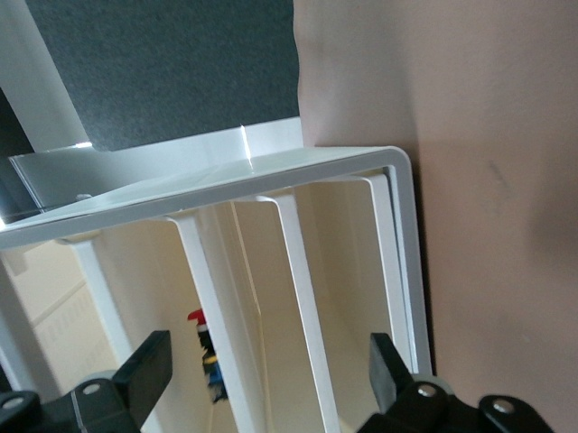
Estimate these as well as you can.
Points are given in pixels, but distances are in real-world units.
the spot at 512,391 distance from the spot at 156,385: 177 mm
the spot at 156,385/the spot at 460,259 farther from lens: the spot at 460,259
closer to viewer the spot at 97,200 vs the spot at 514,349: the spot at 514,349
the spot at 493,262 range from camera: 178 mm
